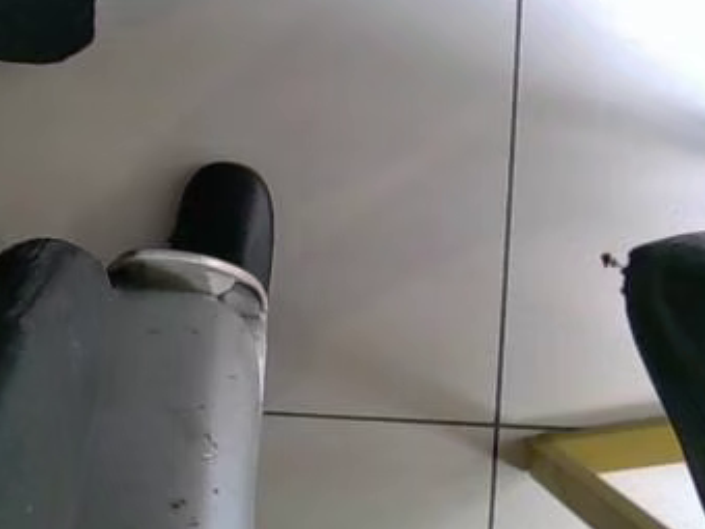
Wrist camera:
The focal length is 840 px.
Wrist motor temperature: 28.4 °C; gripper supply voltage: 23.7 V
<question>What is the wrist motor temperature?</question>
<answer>The wrist motor temperature is 28.4 °C.</answer>
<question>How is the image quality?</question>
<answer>It is a bit soft and grainy, with a bright, washed-out patch at the top right.</answer>
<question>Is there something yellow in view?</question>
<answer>Yes, at the bottom right.</answer>
<question>Give me the range from the camera to the spot at pixel (235, 181). Give it in cm. A rough figure will do. Return JSON.</question>
<answer>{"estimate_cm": 61}</answer>
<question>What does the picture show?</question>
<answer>A pale tiled floor seen from above, with a scuffed grey part and rounded black pieces on the left, a dark object at the right edge and a yellow angled frame at the bottom right.</answer>
